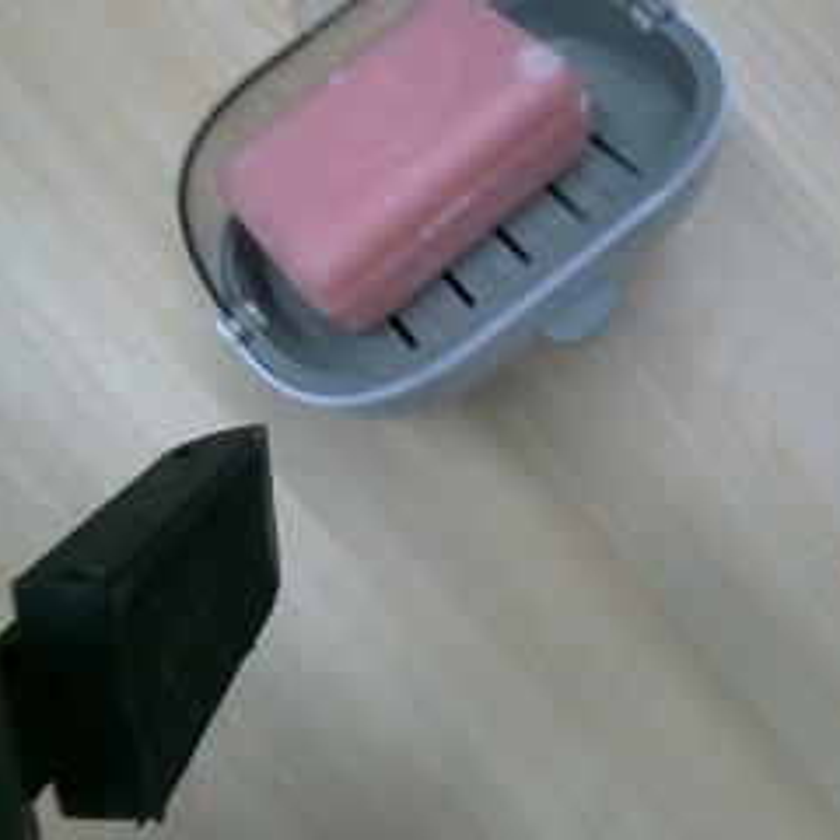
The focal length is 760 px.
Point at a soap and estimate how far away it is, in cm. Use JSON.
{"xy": [407, 155], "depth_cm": 15.9}
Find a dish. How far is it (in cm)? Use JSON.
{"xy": [537, 323], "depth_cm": 17.5}
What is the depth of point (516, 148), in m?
0.162
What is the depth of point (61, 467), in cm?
21.8
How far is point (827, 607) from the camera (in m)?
0.218
